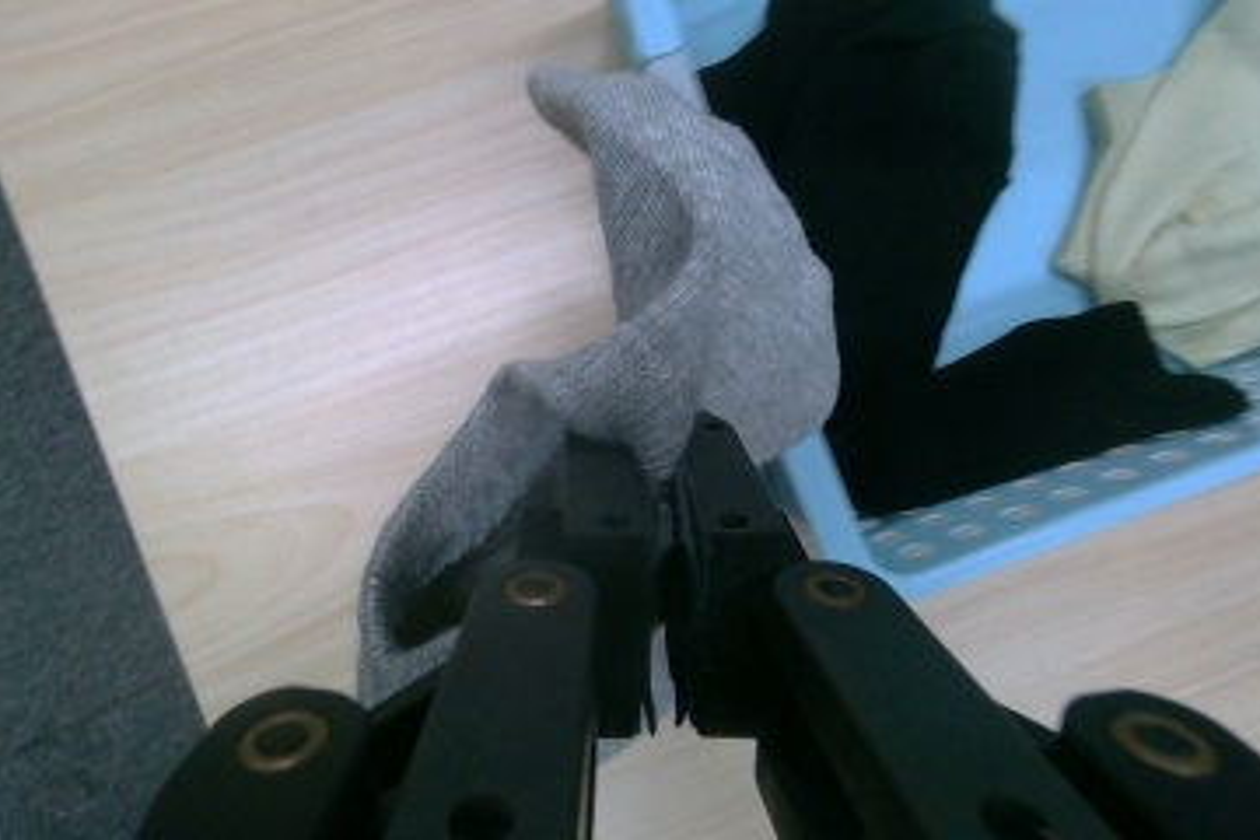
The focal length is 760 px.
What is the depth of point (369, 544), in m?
0.262
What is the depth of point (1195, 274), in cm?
25.9
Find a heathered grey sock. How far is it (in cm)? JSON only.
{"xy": [743, 358], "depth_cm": 13.0}
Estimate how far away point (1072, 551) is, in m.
0.278
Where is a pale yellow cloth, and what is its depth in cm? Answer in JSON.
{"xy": [1191, 236], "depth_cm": 25.9}
